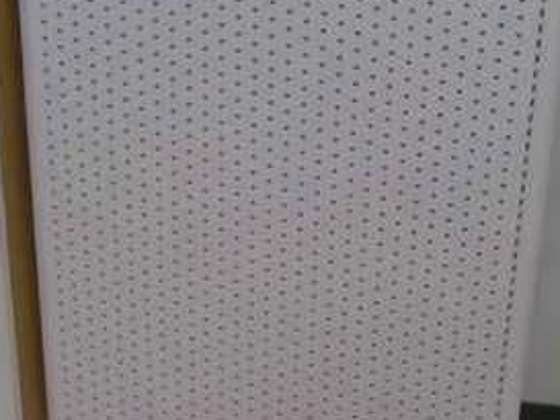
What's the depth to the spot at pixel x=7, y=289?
I'd estimate 37 in.
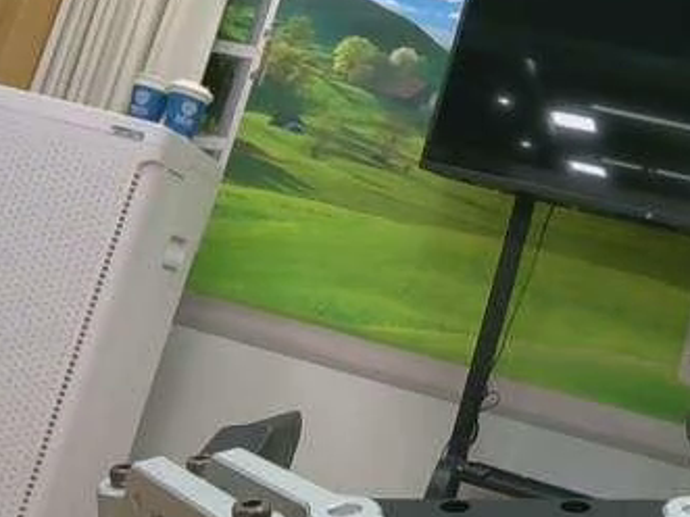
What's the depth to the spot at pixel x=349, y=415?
I'd estimate 75 in.
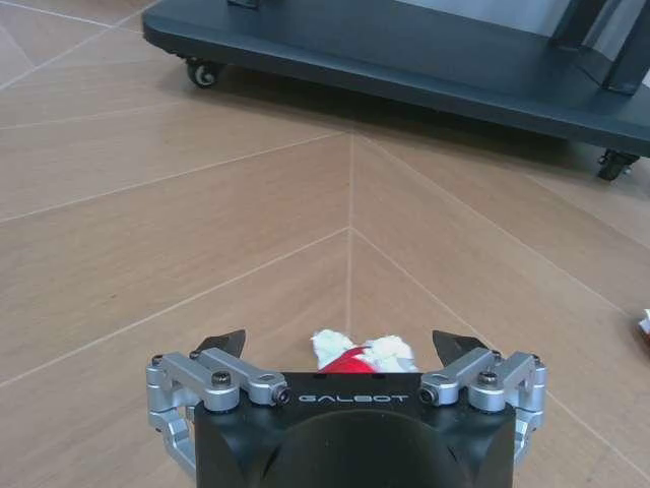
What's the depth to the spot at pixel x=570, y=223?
I'd estimate 18 in.
